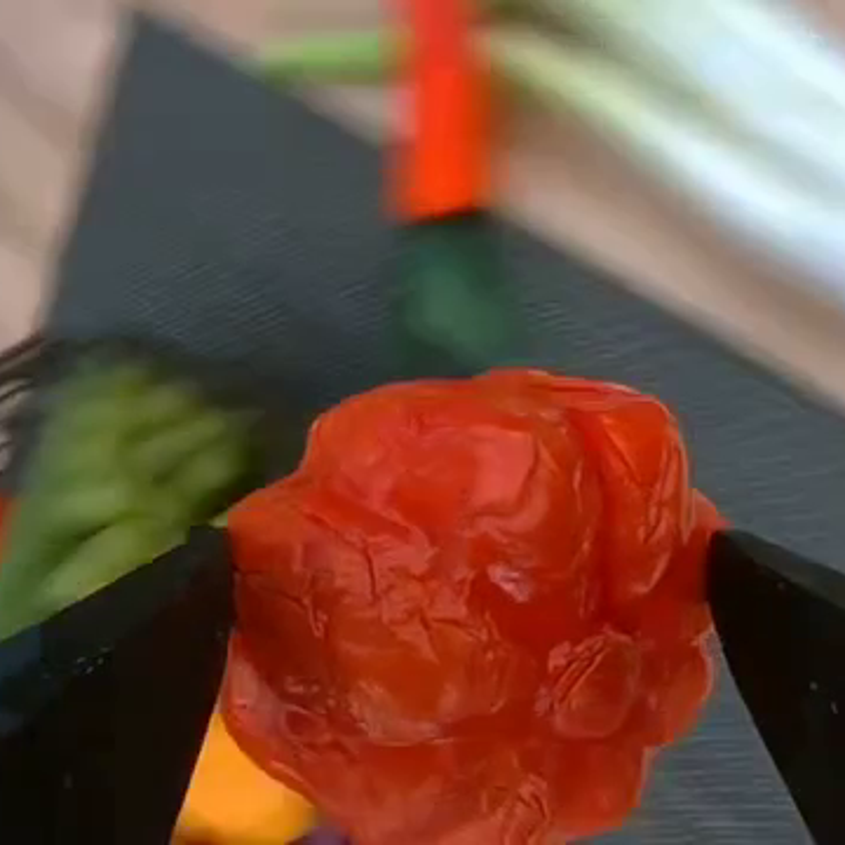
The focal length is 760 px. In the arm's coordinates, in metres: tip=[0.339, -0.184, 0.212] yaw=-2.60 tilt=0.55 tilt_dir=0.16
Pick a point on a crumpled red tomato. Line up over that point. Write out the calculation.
Crumpled red tomato: at (470, 597)
Going straight down, the gripper lands at: (481, 560)
Error right in the image ≈ 0.004 m
Error up in the image ≈ 0.000 m
Image right, in the arm's axes = (cos(yaw), sin(yaw)) = (cos(-2.60), sin(-2.60)) = (-0.857, -0.516)
Image up, in the arm's axes = (-sin(yaw), cos(yaw)) = (0.516, -0.857)
Move = error right × image right + error up × image up = 0.004 × (-0.857, -0.516) + 0.000 × (0.516, -0.857) = (-0.003, -0.002) m
New position = tip + move = (0.339, -0.184) + (-0.003, -0.002) = (0.336, -0.186) m
Distance to move = √((-0.003)² + (-0.002)²) = 0.004 m
Lined up before moving (within 0.02 m)? 0.004 < 0.02, so yes
